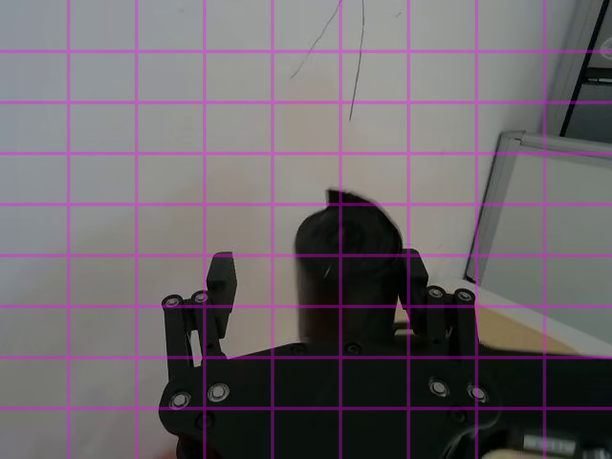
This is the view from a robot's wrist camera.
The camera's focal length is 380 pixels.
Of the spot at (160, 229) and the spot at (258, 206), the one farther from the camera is the spot at (258, 206).
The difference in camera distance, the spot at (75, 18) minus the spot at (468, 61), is -281 mm.
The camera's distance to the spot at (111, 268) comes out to 212 mm.
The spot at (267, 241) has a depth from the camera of 297 mm.
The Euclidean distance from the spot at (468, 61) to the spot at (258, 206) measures 330 mm.
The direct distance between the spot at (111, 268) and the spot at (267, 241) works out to 116 mm.
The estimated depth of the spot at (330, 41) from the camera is 267 mm.
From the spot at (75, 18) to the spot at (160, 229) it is 113 mm.
